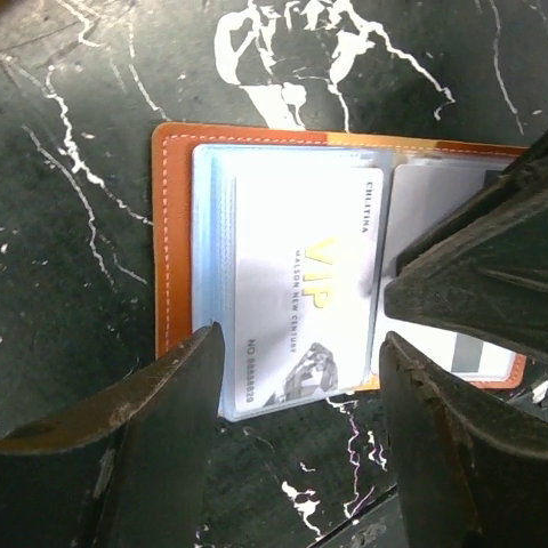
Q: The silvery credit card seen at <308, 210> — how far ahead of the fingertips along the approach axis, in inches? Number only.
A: 1.7
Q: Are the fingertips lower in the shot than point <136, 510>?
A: no
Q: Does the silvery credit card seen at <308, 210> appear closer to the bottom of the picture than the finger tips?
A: no
